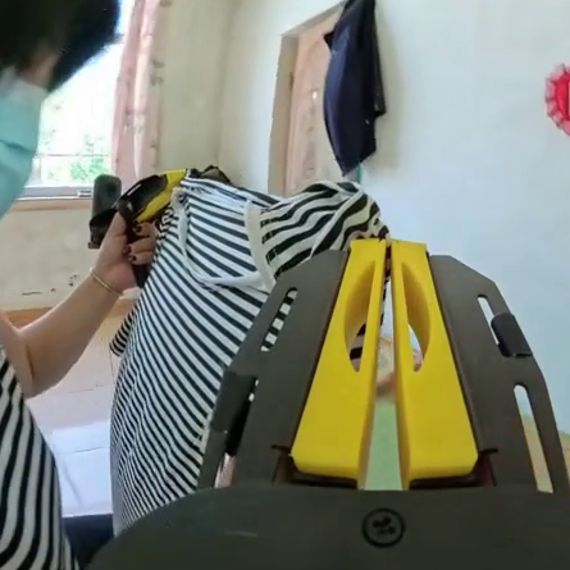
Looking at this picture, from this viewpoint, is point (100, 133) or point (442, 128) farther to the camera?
point (100, 133)

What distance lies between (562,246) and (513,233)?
177 mm

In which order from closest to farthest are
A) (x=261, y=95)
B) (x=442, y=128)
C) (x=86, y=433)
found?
(x=442, y=128) < (x=86, y=433) < (x=261, y=95)

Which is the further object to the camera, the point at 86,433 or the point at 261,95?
the point at 261,95

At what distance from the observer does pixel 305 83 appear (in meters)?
2.010

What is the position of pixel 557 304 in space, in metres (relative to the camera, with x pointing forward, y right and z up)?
(0.864, 0.805, -0.075)

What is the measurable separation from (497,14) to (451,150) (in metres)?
0.546

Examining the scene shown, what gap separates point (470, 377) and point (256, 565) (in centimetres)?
5.5

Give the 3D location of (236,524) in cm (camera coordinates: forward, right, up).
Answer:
(5.1, -1.0, -3.7)

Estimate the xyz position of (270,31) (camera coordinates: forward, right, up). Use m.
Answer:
(2.261, -0.200, 1.827)

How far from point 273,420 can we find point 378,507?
0.028 m

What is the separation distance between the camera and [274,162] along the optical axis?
7.765 ft

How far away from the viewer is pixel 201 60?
287.1 cm

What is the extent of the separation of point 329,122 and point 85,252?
255.1cm

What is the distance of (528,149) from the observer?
2.913 ft

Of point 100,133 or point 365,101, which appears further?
point 100,133

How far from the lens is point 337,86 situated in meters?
1.428

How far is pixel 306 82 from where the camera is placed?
199.3cm

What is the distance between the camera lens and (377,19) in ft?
4.544

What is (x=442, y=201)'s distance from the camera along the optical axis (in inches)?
47.70

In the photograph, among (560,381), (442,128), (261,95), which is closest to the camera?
(560,381)

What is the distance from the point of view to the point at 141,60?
8.633 ft

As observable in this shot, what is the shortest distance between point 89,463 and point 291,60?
260.4 centimetres
